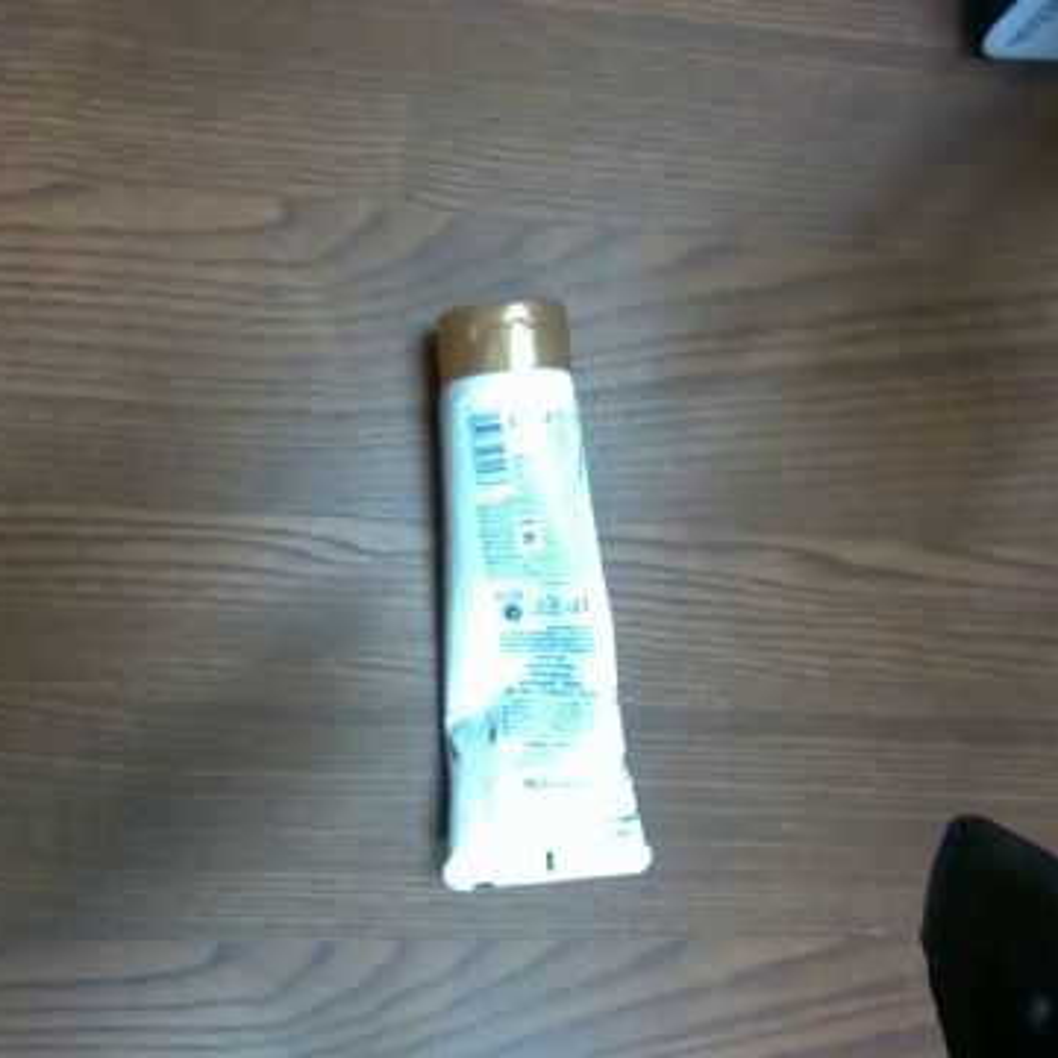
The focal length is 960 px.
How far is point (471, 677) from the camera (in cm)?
35.0
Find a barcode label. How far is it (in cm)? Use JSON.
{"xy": [486, 424], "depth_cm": 33.0}
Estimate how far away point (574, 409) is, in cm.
33.9
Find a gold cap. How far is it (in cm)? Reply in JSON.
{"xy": [506, 336], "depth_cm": 33.1}
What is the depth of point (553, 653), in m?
0.336
